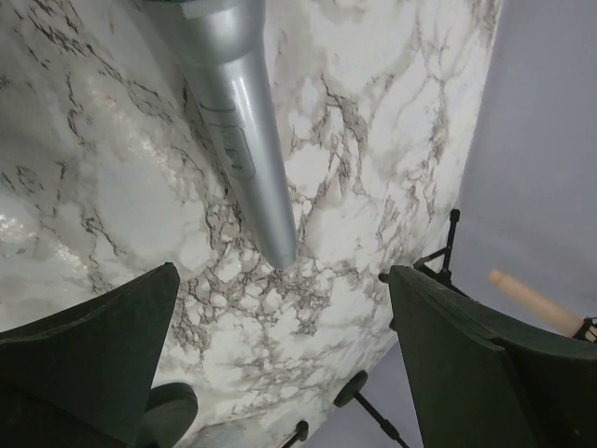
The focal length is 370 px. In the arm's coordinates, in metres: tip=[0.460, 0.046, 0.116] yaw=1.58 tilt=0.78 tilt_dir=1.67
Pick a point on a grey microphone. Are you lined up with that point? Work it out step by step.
Grey microphone: at (212, 36)
Going straight down, the gripper lands at: (167, 173)
Gap right in the image ≈ 0.015 m
Gap up in the image ≈ 0.076 m
Image right, in the arm's axes = (cos(yaw), sin(yaw)) = (cos(1.58), sin(1.58)) = (-0.009, 1.000)
Image up, in the arm's axes = (-sin(yaw), cos(yaw)) = (-1.000, -0.009)
Move = gap right × image right + gap up × image up = 0.015 × (-0.009, 1.000) + 0.076 × (-1.000, -0.009) = (-0.076, 0.014) m
Goal = tip + move = (0.460, 0.046) + (-0.076, 0.014) = (0.384, 0.060) m
Distance to move = √((-0.076)² + 0.014²) = 0.077 m
Lined up (within 0.02 m)? 0.077 ≥ 0.02, so no
